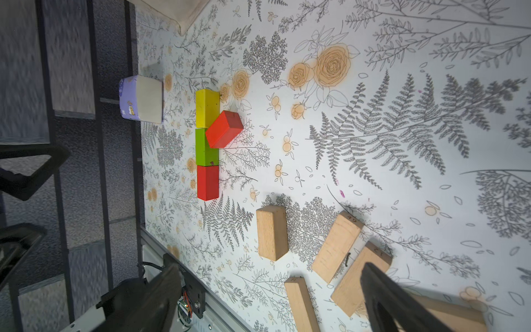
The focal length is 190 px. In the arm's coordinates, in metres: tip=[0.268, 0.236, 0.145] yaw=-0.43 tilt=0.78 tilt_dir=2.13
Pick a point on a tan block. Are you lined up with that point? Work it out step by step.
Tan block: pixel (345, 230)
Where the gripper would land if lowered vertically: (348, 212)
Gap right in the picture ≈ -0.001 m
Gap up in the picture ≈ -0.016 m
Picture right, in the arm's axes = (cos(yaw), sin(yaw)) = (cos(-0.43), sin(-0.43)) = (0.909, -0.417)
Picture up, in the arm's axes = (-sin(yaw), cos(yaw)) = (0.417, 0.909)
Move = gap right × picture right + gap up × picture up = -0.001 × (0.909, -0.417) + (-0.016) × (0.417, 0.909) = (-0.008, -0.014) m
Goal = tip + move = (0.268, 0.236) + (-0.008, -0.014) = (0.260, 0.222) m
Distance to move = √((-0.008)² + (-0.014)²) = 0.016 m
Lined up (within 0.02 m)? 0.016 < 0.02, so yes
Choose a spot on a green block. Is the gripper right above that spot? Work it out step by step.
Green block: pixel (207, 156)
Where the gripper would land if lowered vertically: (348, 212)
Gap right in the picture ≈ -0.230 m
Gap up in the picture ≈ 0.051 m
Picture right, in the arm's axes = (cos(yaw), sin(yaw)) = (cos(-0.43), sin(-0.43)) = (0.909, -0.417)
Picture up, in the arm's axes = (-sin(yaw), cos(yaw)) = (0.417, 0.909)
Move = gap right × picture right + gap up × picture up = -0.230 × (0.909, -0.417) + 0.051 × (0.417, 0.909) = (-0.188, 0.142) m
Goal = tip + move = (0.268, 0.236) + (-0.188, 0.142) = (0.080, 0.378) m
Distance to move = √((-0.188)² + 0.142²) = 0.236 m
Lined up (within 0.02 m)? 0.236 ≥ 0.02, so no
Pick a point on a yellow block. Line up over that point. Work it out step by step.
Yellow block: pixel (207, 97)
Where the gripper would land if lowered vertically: (348, 212)
Gap right in the picture ≈ -0.224 m
Gap up in the picture ≈ 0.143 m
Picture right, in the arm's axes = (cos(yaw), sin(yaw)) = (cos(-0.43), sin(-0.43)) = (0.909, -0.417)
Picture up, in the arm's axes = (-sin(yaw), cos(yaw)) = (0.417, 0.909)
Move = gap right × picture right + gap up × picture up = -0.224 × (0.909, -0.417) + 0.143 × (0.417, 0.909) = (-0.144, 0.223) m
Goal = tip + move = (0.268, 0.236) + (-0.144, 0.223) = (0.124, 0.459) m
Distance to move = √((-0.144)² + 0.223²) = 0.265 m
Lined up before the move (within 0.02 m)? 0.265 ≥ 0.02, so no
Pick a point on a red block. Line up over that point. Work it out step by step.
Red block: pixel (225, 128)
Where the gripper would land if lowered vertically: (348, 212)
Gap right in the picture ≈ -0.172 m
Gap up in the picture ≈ 0.090 m
Picture right, in the arm's axes = (cos(yaw), sin(yaw)) = (cos(-0.43), sin(-0.43)) = (0.909, -0.417)
Picture up, in the arm's axes = (-sin(yaw), cos(yaw)) = (0.417, 0.909)
Move = gap right × picture right + gap up × picture up = -0.172 × (0.909, -0.417) + 0.090 × (0.417, 0.909) = (-0.119, 0.154) m
Goal = tip + move = (0.268, 0.236) + (-0.119, 0.154) = (0.149, 0.390) m
Distance to move = √((-0.119)² + 0.154²) = 0.195 m
Lined up before the move (within 0.02 m)? 0.195 ≥ 0.02, so no
